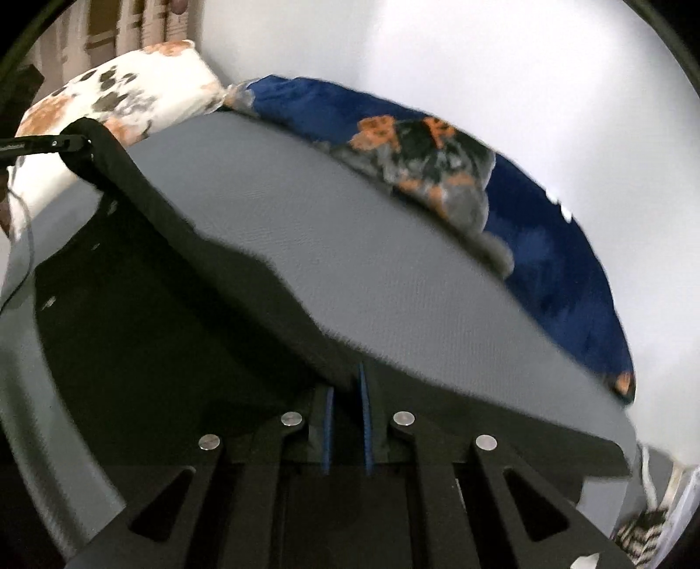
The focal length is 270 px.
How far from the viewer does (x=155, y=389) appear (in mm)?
140

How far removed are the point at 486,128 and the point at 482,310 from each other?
10.77 inches

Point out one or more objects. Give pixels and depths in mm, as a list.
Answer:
- blue blanket (546, 244): 267 mm
- black pants (174, 306): 168 mm

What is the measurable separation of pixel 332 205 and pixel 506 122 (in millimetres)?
289

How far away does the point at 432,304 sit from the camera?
29.2 centimetres

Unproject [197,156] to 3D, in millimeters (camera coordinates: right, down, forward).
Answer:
(-259, -242, 366)

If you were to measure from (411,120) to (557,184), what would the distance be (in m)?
0.233

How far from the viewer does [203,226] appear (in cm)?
29.0

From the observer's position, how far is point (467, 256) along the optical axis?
1.129 ft

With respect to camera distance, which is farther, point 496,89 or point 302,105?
point 302,105

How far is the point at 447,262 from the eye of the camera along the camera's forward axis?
330mm

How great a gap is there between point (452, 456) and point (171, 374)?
0.171m

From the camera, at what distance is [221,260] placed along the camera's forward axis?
18.8 cm

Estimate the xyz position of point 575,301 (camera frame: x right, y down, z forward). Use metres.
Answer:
(0.302, 0.006, 0.266)

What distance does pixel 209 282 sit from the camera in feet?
0.589

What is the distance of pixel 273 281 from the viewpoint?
0.629 ft

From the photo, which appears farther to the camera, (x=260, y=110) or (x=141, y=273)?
(x=260, y=110)

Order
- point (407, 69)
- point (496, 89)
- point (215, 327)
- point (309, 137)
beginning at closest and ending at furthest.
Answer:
point (215, 327) < point (496, 89) < point (407, 69) < point (309, 137)
